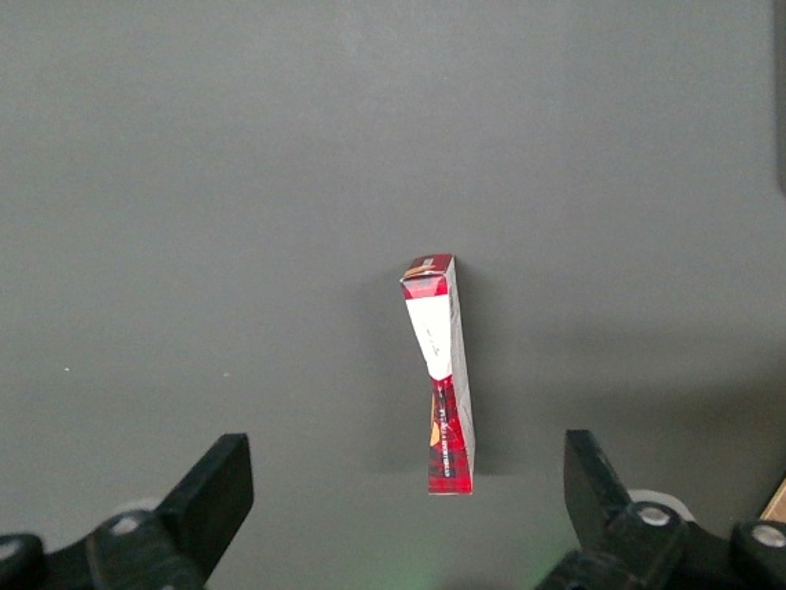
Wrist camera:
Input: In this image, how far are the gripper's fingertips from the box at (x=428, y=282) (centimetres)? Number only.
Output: 27.2
